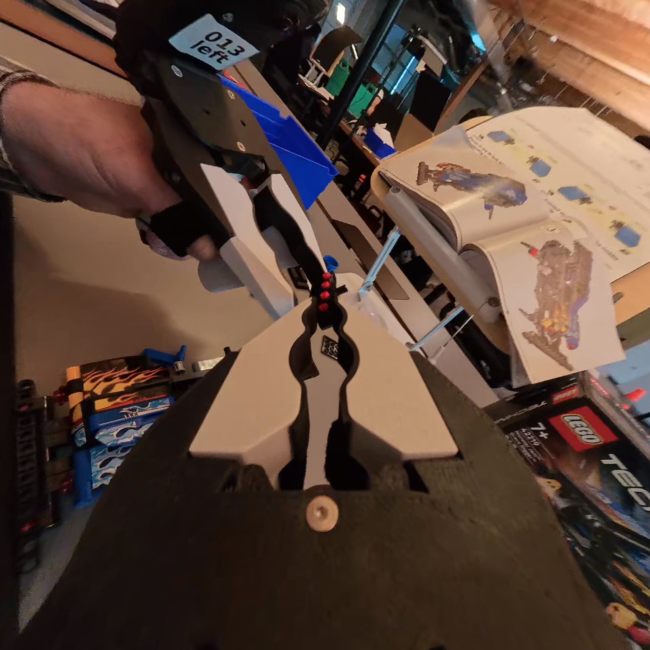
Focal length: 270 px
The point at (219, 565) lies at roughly 4 centimetres from the camera.
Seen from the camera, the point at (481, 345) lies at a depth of 134 centimetres.
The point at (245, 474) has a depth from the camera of 6 centimetres.
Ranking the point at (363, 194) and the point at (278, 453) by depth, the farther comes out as the point at (363, 194).
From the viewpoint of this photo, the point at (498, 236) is 29 centimetres away.
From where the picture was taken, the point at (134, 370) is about 17 centimetres away.
